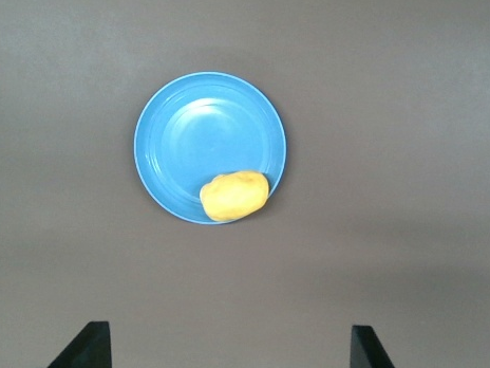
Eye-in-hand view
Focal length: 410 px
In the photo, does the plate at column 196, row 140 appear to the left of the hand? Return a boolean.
True

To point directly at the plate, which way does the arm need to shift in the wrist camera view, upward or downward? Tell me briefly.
I'd say up.

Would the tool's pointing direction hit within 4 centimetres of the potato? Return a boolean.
True

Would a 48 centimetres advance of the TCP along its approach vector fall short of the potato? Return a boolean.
False

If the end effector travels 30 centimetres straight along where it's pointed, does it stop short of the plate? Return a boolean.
True

